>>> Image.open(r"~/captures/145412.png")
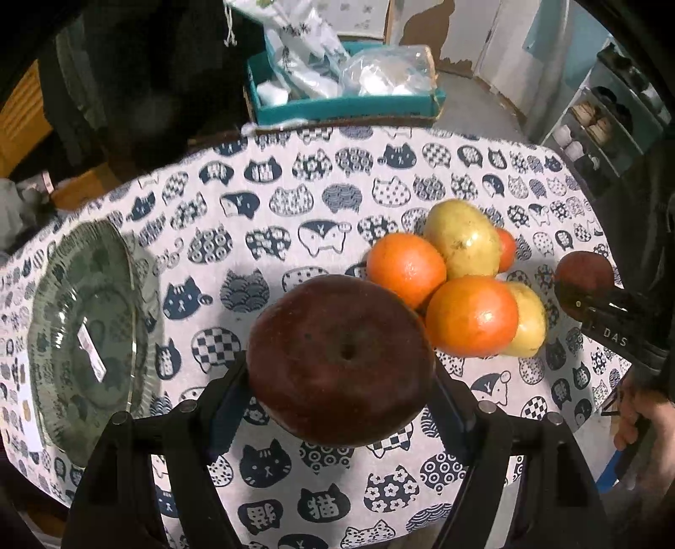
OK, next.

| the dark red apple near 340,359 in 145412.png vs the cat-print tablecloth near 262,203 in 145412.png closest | the dark red apple |
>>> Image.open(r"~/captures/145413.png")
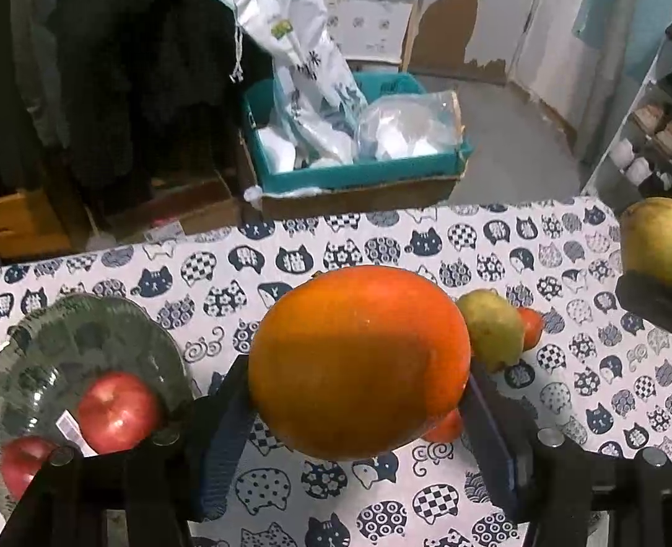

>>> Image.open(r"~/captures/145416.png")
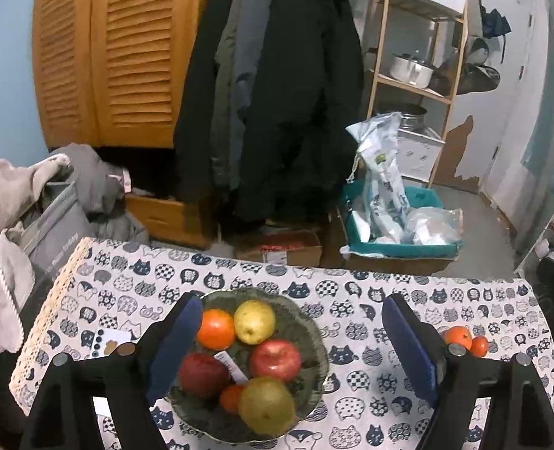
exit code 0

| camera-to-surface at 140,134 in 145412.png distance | 0.329 meters |
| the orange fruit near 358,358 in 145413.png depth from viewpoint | 0.083 meters |
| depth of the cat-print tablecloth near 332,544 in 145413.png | 0.229 meters |
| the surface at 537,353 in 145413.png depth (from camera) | 0.371 meters |
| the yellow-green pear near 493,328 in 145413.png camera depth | 0.317 meters |
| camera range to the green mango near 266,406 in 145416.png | 0.237 meters |
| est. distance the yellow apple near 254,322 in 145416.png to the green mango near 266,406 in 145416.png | 0.121 meters |
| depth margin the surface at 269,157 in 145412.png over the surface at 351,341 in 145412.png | 0.163 meters |
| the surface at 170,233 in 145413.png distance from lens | 0.686 meters |
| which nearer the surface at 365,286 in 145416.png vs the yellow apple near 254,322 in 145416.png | the yellow apple near 254,322 in 145416.png |
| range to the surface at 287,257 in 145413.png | 0.390 meters |
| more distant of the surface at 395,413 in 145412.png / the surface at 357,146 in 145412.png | the surface at 357,146 in 145412.png |
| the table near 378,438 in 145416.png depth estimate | 0.248 meters |
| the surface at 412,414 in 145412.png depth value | 0.079 meters |
